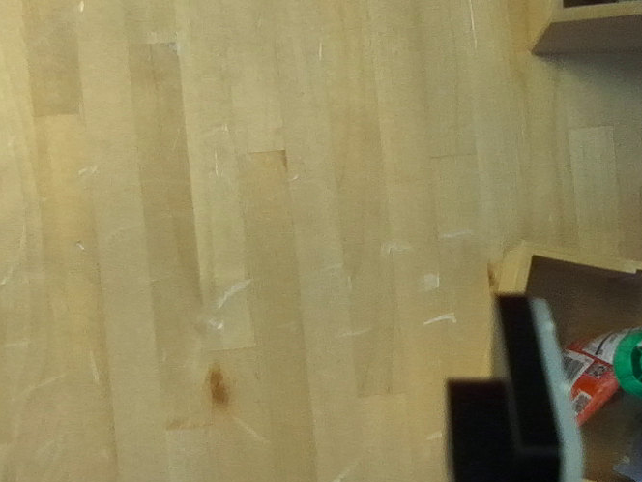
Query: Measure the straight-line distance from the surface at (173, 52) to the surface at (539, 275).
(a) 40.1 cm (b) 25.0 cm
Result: b
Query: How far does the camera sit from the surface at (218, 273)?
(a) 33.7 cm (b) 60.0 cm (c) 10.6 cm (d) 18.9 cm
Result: b
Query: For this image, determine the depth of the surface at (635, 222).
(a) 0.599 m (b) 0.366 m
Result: a
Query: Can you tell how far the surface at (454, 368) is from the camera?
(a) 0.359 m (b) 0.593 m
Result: b
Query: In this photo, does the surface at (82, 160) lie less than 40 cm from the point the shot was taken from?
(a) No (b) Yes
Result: a
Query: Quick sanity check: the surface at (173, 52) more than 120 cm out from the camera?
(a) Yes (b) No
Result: b
